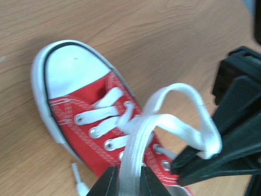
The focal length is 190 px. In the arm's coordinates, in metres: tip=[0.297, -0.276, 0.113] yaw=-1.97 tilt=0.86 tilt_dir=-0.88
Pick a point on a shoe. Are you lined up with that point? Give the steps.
Shoe: pixel (87, 119)
Going straight down, the gripper lands at: (129, 177)
Gap right in the image: about -0.009 m
Gap up in the image: about 0.043 m
Image right, in the arm's axes = (cos(yaw), sin(yaw)) = (cos(-1.97), sin(-1.97)) = (-0.389, -0.921)
Image up, in the arm's axes = (-sin(yaw), cos(yaw)) = (0.921, -0.389)
Move = gap right * image right + gap up * image up = -0.009 * (-0.389, -0.921) + 0.043 * (0.921, -0.389) = (0.043, -0.008) m
Goal = tip + move = (0.297, -0.276) + (0.043, -0.008) = (0.340, -0.284) m
Distance to move = sqrt(0.043^2 + (-0.008)^2) = 0.044 m
Lined up (within 0.02 m)? 0.044 >= 0.02, so no
